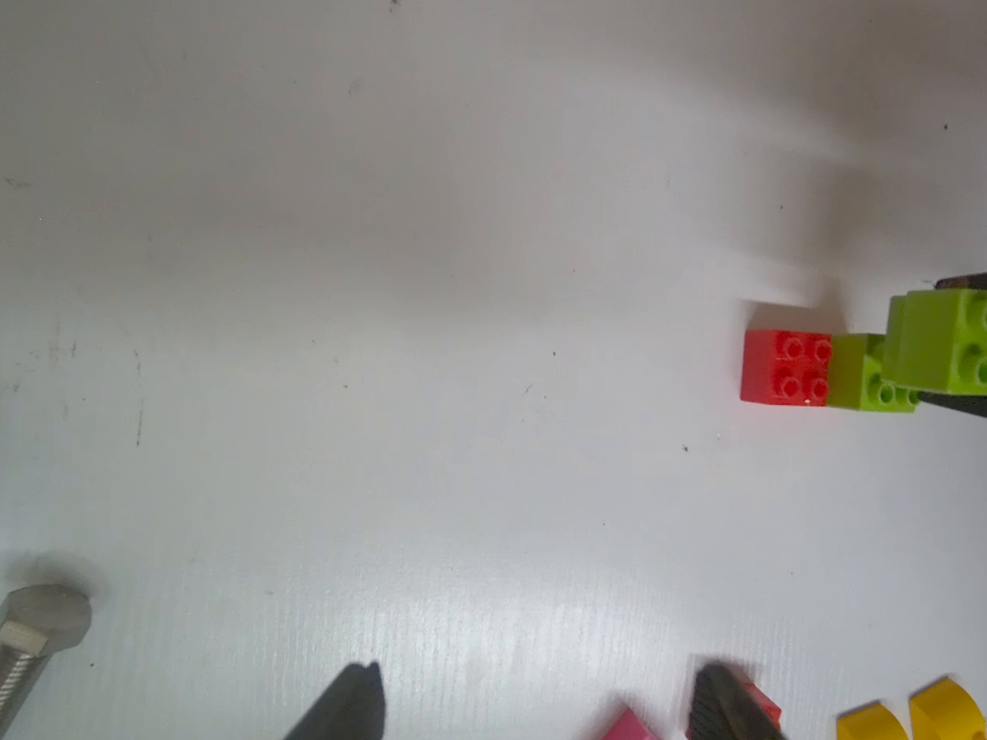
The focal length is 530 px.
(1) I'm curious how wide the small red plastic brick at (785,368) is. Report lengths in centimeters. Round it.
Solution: 4 cm
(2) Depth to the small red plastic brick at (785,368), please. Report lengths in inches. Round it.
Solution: 10 in
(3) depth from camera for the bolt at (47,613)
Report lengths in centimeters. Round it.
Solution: 17 cm
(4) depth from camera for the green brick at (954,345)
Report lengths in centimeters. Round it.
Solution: 20 cm
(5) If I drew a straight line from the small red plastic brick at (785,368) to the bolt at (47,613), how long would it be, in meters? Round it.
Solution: 0.29 m
